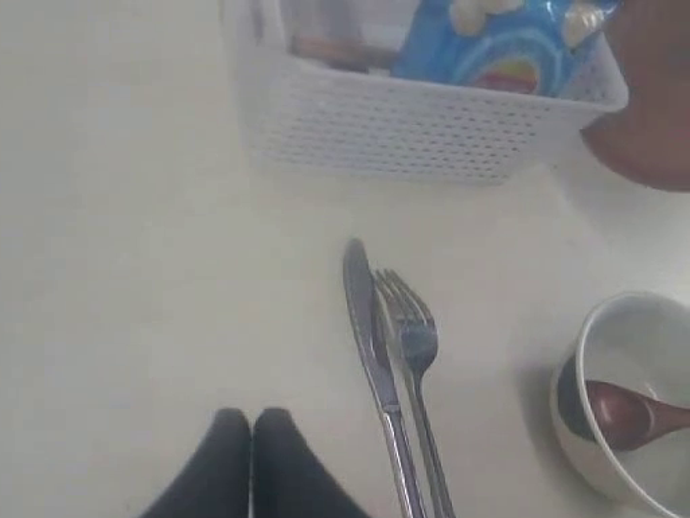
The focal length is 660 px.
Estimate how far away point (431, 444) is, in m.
0.355
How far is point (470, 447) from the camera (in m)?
0.364
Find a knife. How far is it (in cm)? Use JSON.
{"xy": [365, 315], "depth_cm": 37.0}
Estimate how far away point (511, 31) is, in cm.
35.5
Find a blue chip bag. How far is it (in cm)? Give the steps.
Location: (509, 46)
Edges: (402, 48), (591, 48)
Size in the image = 591 - 402 = 189 px
Real size ≈ 10.8 cm
Distance from the camera = focal length · real size / size in the image = 660 · 10.8 / 189 = 37.7 cm
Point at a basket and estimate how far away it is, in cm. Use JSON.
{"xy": [308, 115], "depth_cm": 35.5}
